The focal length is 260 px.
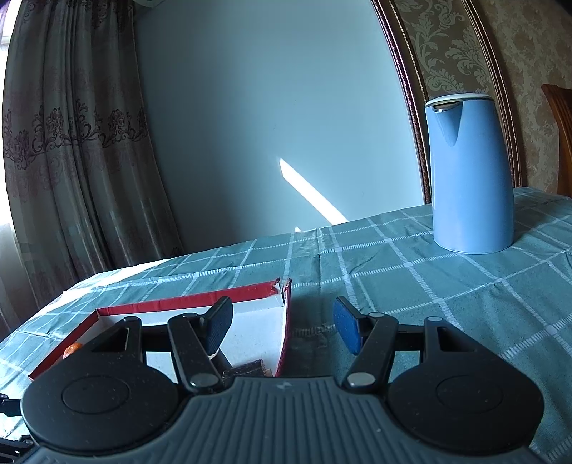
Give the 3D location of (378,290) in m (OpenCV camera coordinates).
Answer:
(0.114, 0.064, 0.304)

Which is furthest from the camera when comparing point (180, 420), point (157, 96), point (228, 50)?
point (157, 96)

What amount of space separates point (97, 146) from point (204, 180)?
0.548 m

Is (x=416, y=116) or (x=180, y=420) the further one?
(x=416, y=116)

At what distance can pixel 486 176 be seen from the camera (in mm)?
278

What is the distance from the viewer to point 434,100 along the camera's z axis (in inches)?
11.84

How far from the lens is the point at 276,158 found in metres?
1.081

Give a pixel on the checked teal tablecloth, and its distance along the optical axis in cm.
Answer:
(429, 292), 26.7 cm

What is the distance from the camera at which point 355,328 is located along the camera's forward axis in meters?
0.099

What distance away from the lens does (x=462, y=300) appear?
0.230 meters

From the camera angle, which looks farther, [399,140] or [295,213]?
[295,213]

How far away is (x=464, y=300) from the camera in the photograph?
0.229 m

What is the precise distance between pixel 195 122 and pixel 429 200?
3.506 feet

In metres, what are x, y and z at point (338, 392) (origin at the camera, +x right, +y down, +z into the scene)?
(0.012, 0.035, 0.052)

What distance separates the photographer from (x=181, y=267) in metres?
0.577

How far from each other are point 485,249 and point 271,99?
975 mm

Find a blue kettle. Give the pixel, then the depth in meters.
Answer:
(468,171), 0.292 meters

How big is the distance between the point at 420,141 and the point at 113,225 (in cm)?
123.7

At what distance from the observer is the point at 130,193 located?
1.151m
